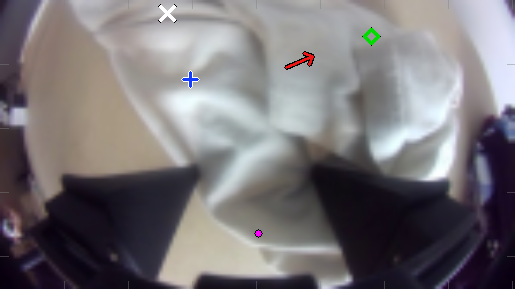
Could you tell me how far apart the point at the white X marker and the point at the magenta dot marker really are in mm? 167
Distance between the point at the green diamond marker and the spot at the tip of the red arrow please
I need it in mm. 43
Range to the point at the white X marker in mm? 107
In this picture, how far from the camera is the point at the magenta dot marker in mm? 103
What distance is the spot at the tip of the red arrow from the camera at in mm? 91
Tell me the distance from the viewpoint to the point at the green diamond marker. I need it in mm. 87
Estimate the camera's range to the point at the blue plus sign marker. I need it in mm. 109
